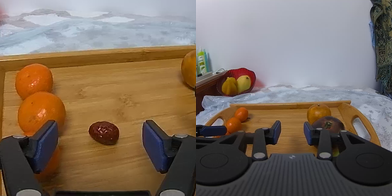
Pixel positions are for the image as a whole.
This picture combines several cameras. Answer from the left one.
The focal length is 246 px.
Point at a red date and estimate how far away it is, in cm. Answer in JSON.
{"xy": [104, 132], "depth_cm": 20.0}
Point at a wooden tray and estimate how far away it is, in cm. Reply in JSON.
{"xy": [119, 98], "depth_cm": 26.5}
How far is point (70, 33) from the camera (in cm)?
44.5
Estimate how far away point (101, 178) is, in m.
0.176
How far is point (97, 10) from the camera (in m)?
0.652
